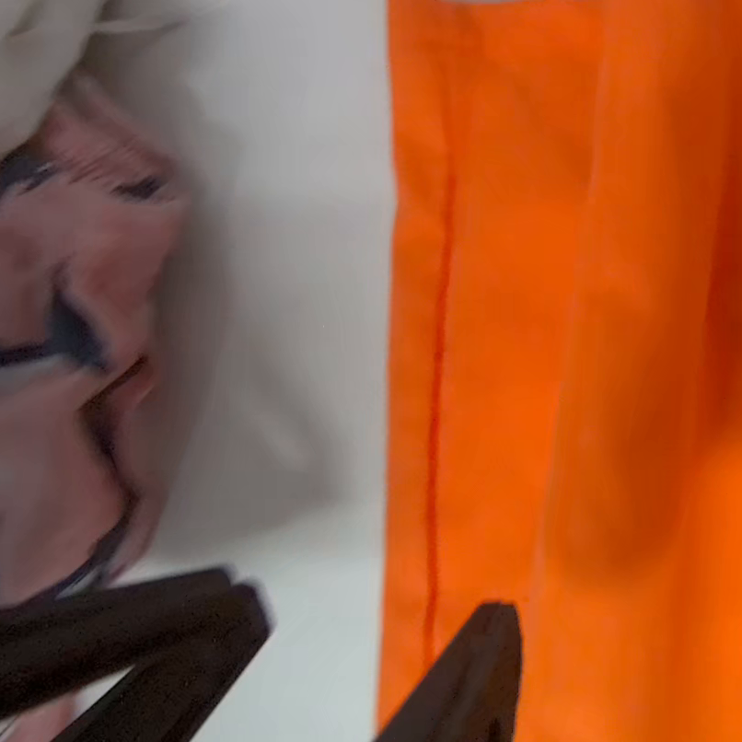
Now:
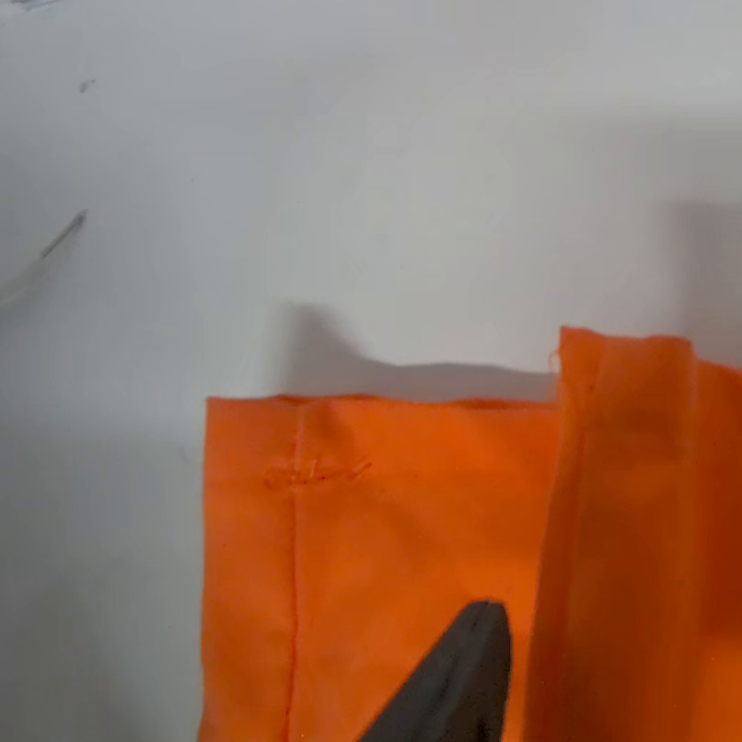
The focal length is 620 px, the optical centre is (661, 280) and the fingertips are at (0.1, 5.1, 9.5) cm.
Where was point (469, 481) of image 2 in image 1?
[569, 55]
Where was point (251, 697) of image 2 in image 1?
[425, 193]
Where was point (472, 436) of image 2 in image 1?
[570, 21]
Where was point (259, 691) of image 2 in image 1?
[430, 190]
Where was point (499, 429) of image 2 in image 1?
[590, 13]
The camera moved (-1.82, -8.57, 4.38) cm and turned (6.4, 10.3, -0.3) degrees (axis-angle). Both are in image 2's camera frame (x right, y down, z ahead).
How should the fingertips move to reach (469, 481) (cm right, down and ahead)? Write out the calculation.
Same point in image 1: (569, 55)
Lens distortion: small, but non-square pixels can throw off triangulation
Depth by eye ≈ 13.6 cm
Right of the camera ≈ -4.2 cm
Down from the camera ≈ 4.1 cm
From the fingertips = (right, down, depth) − fingertips = (-4.2, 4.1, 13.6) − (0.1, 5.1, 9.5) = (-4.3, -1.0, 4.1) cm
Between the fingers? no
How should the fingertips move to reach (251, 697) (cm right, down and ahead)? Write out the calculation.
Same point in image 1: (425, 193)
Lens distortion: small, but non-square pixels can throw off triangulation
Depth by eye ≈ 12.5 cm
Right of the camera ≈ -8.3 cm
Down from the camera ≈ 7.9 cm
From the fingertips = (right, down, depth) − fingertips = (-8.3, 7.9, 12.5) − (0.1, 5.1, 9.5) = (-8.4, 2.8, 3.0) cm
Between the fingers? no
